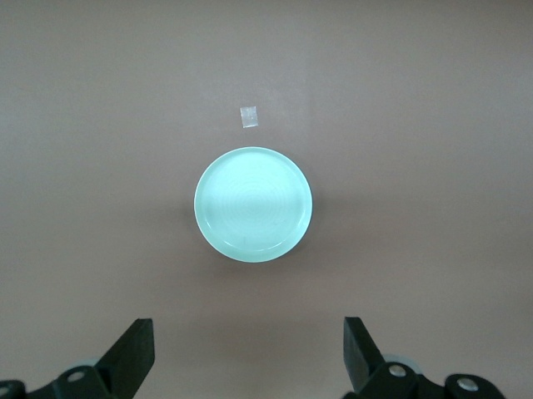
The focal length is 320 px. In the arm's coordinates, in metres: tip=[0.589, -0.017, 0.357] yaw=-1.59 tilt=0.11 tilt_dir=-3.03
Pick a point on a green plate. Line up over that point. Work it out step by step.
Green plate: at (253, 204)
Spot straight below the gripper: (259, 197)
Gap right in the image: about -0.010 m
Gap up in the image: about -0.011 m
Image right, in the arm's axes = (cos(yaw), sin(yaw)) = (cos(-1.59), sin(-1.59)) = (-0.019, -1.000)
Image up, in the arm's axes = (-sin(yaw), cos(yaw)) = (1.000, -0.019)
Move = gap right * image right + gap up * image up = -0.010 * (-0.019, -1.000) + (-0.011) * (1.000, -0.019) = (-0.011, 0.010) m
New position = tip + move = (0.589, -0.017) + (-0.011, 0.010) = (0.578, -0.007) m
Length of the move = sqrt((-0.011)^2 + 0.010^2) = 0.015 m
Lined up already (within 0.02 m)? 0.015 < 0.02, so yes
